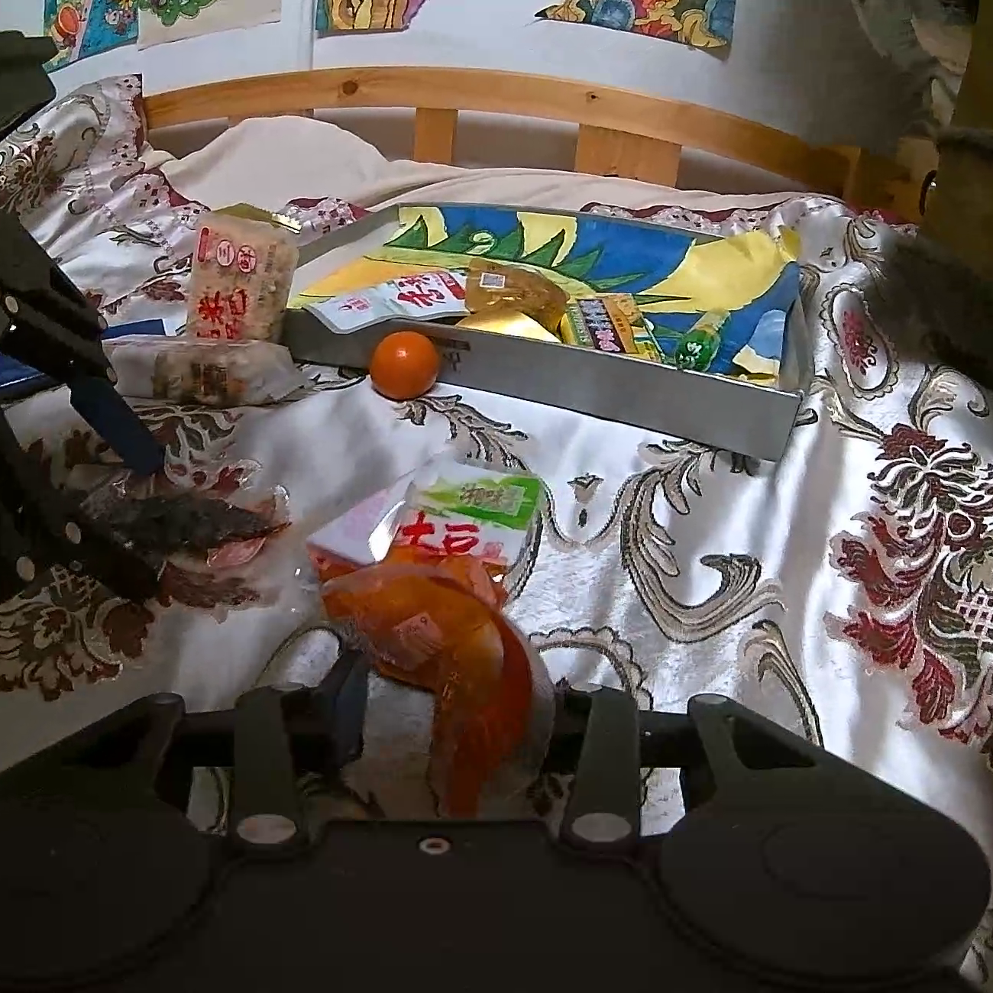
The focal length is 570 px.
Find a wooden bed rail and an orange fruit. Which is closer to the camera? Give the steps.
Wooden bed rail: pixel (505, 91), depth ≈ 49.8 cm
Orange fruit: pixel (404, 364), depth ≈ 25.4 cm
Compare the depths: 25.4 < 49.8
Answer: orange fruit
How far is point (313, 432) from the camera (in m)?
0.25
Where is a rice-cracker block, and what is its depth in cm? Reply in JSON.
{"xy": [240, 284], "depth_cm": 28.4}
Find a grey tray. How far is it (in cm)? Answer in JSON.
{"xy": [582, 390], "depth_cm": 24.8}
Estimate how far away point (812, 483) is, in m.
0.22
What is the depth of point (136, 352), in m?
0.27
